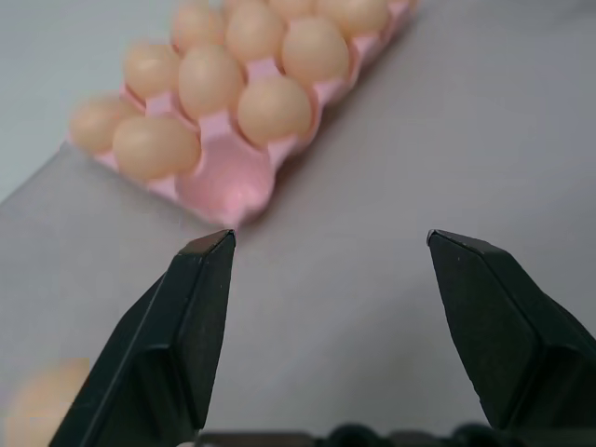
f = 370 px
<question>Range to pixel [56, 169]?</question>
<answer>About 9 in.</answer>
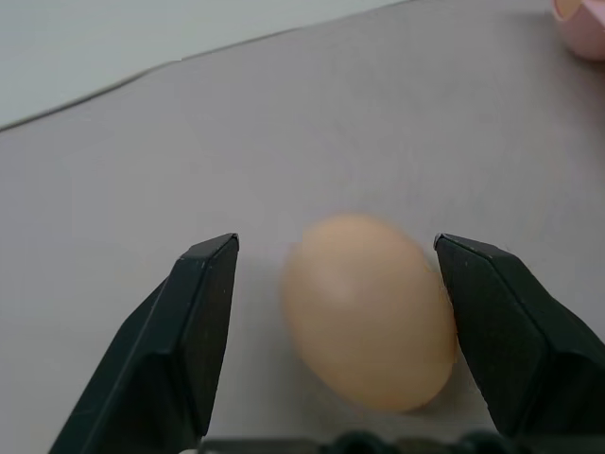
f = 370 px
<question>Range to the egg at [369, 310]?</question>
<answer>About 3 in.</answer>
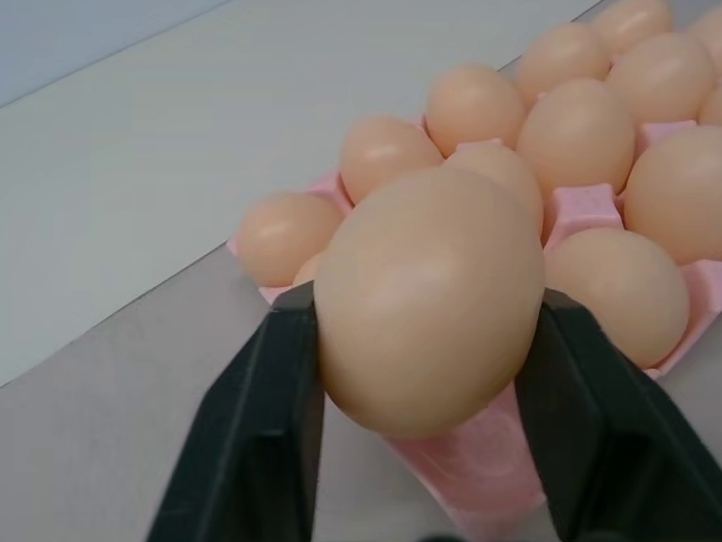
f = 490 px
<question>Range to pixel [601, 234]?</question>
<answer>About 5 in.</answer>
